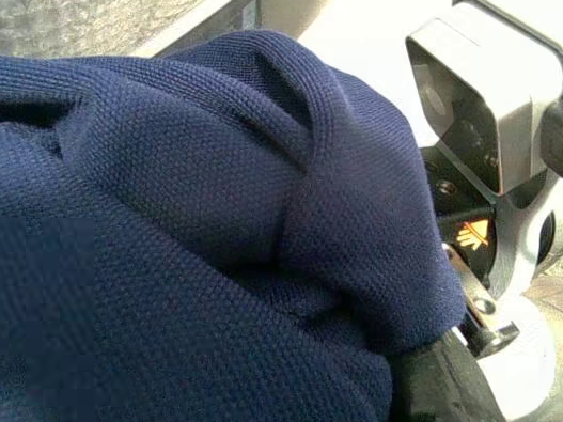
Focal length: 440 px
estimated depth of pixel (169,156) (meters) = 0.060
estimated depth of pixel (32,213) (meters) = 0.058
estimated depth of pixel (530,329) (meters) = 0.227
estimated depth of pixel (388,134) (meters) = 0.066
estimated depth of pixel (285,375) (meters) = 0.057
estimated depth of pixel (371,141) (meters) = 0.064
